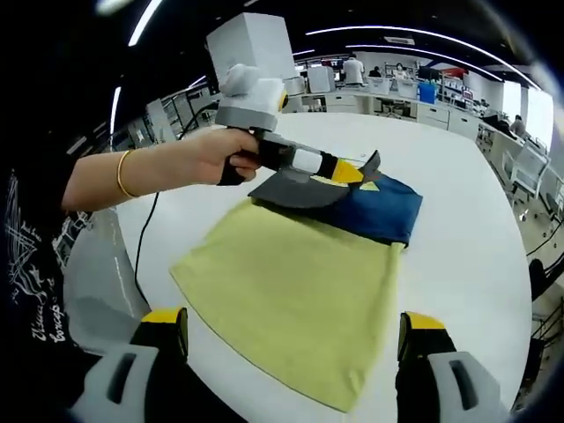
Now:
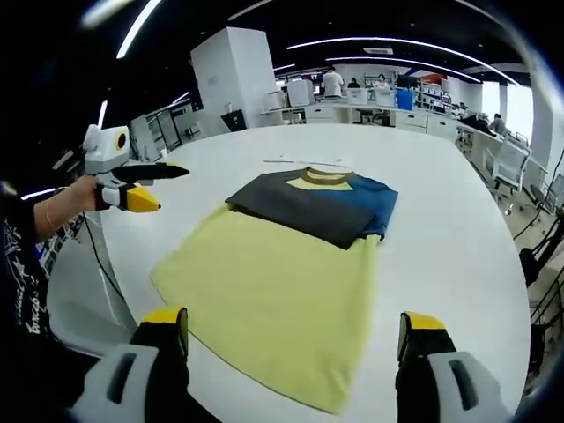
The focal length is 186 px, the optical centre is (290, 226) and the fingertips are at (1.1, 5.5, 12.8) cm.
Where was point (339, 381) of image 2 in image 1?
[354, 382]
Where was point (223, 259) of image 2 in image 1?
[247, 257]
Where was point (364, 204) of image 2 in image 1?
[389, 207]
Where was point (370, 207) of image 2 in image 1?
[395, 211]
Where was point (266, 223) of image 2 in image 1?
[289, 219]
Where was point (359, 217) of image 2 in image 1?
[383, 220]
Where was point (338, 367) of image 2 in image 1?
[355, 369]
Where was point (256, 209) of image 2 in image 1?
[280, 204]
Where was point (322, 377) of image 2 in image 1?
[336, 377]
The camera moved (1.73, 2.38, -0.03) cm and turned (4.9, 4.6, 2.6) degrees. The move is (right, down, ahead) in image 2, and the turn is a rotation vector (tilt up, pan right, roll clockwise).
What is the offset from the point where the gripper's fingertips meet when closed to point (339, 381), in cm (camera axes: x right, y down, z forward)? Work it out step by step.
Same point in image 1: (354, 382)
Lens distortion: too large to triangulate
Estimated depth: about 13.0 cm
Right of the camera: about 4.8 cm
Down from the camera: about 15.2 cm
Offset = (right, down, depth) - fingertips = (4.8, 15.2, 13.0) - (1.1, 5.5, 12.8) = (3.7, 9.7, 0.2) cm
Would the fingertips close on that exact spot? no
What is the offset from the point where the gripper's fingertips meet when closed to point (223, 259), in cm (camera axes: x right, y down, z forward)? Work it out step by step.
Same point in image 1: (247, 257)
Lens distortion: too large to triangulate
Estimated depth: about 28.4 cm
Right of the camera: about -10.9 cm
Down from the camera: about 5.4 cm
Offset = (right, down, depth) - fingertips = (-10.9, 5.4, 28.4) - (1.1, 5.5, 12.8) = (-12.0, -0.1, 15.6) cm
Would the fingertips close on that exact spot? no
